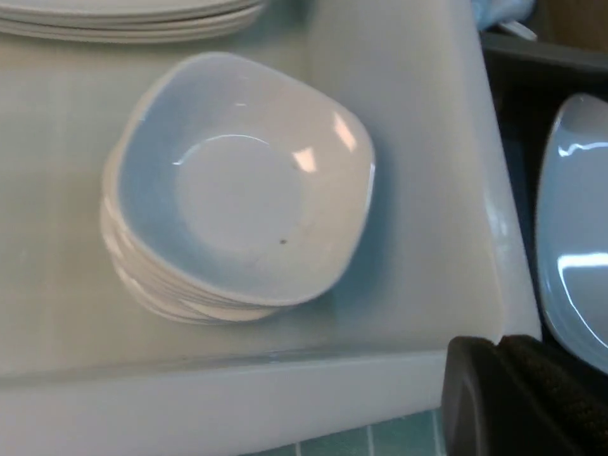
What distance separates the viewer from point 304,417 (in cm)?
21.0

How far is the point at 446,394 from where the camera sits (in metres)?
0.117

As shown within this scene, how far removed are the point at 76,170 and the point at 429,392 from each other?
0.249 m

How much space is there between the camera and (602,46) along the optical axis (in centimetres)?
48.8

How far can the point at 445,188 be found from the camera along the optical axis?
0.936ft

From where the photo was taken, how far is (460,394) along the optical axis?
0.348 feet

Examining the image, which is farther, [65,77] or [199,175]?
[65,77]

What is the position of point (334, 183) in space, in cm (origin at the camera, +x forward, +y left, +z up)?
(31.0, -1.7, 2.4)

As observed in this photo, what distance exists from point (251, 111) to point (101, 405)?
0.178m

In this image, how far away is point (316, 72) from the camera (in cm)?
42.1

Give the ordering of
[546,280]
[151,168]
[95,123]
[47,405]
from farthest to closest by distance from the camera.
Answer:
[546,280] > [95,123] > [151,168] > [47,405]

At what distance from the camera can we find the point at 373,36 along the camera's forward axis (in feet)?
1.139

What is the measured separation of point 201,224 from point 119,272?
48 mm

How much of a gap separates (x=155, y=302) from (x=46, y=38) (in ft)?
0.681

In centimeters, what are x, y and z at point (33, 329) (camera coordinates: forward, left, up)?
(31.2, 15.1, -5.6)

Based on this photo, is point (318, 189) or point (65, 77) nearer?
point (318, 189)

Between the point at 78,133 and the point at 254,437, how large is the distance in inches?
9.55

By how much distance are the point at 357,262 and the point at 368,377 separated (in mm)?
140

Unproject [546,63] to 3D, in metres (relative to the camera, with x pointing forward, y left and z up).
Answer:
(0.414, -0.169, 0.115)

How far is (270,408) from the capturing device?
20.7 centimetres

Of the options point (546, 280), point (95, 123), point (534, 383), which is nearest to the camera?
point (534, 383)

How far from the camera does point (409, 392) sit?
225 mm

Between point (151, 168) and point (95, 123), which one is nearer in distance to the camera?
point (151, 168)
